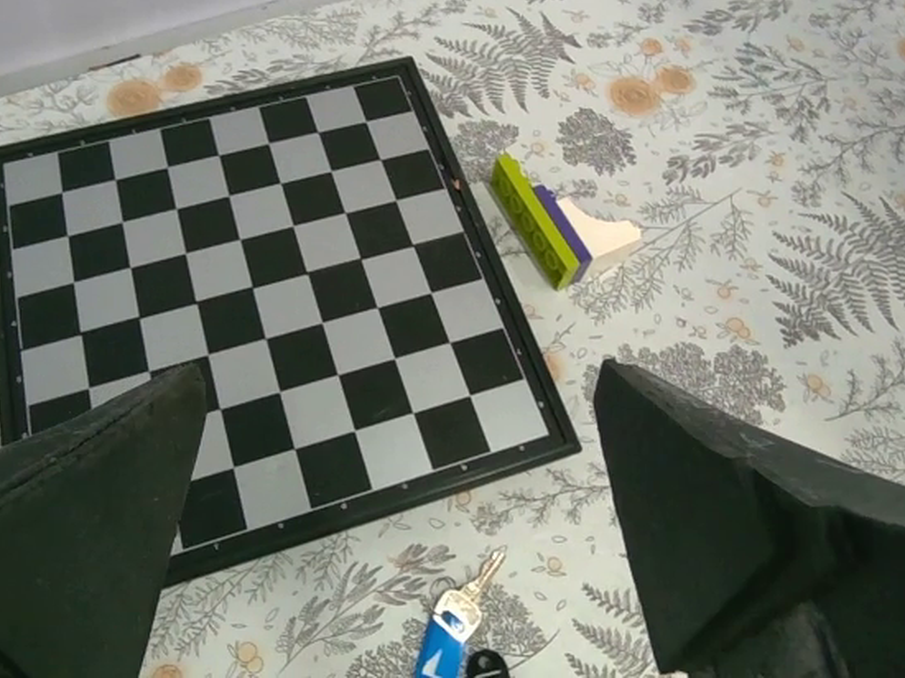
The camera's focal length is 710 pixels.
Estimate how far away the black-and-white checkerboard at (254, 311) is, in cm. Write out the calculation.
True size ≈ 31.1 cm
Edge pixels: (2, 392), (488, 237)
Apparent size = √((488 - 2)² + (392 - 237)²) = 510 px
Depth = focal length · true size / apparent size = 710 · 31.1 / 510 = 43.3 cm
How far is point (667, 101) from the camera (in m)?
0.557
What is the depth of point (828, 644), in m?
0.067
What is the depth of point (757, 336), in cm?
46.9
